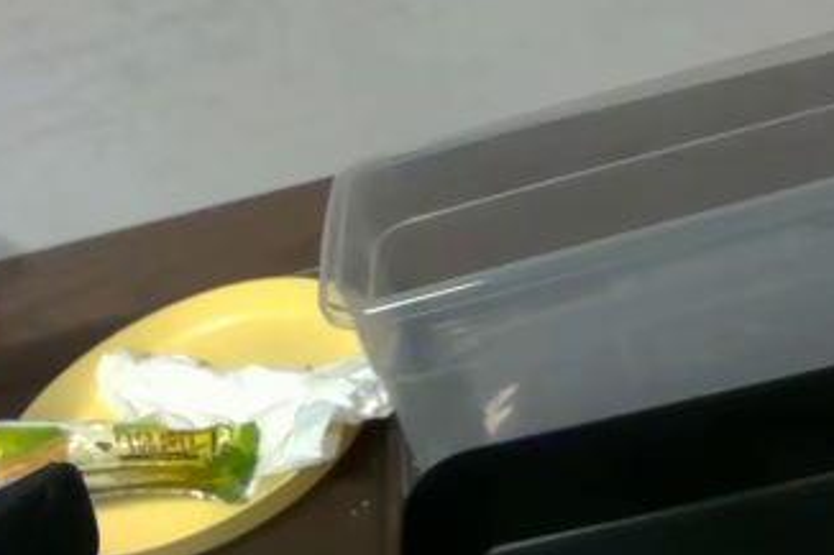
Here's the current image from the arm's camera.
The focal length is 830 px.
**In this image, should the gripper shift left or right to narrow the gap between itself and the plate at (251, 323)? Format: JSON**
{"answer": "left"}

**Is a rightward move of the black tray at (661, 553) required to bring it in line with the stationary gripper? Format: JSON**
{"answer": false}

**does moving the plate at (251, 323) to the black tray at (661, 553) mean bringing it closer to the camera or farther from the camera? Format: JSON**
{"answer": "closer"}

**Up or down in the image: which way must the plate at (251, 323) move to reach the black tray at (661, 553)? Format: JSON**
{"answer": "down"}

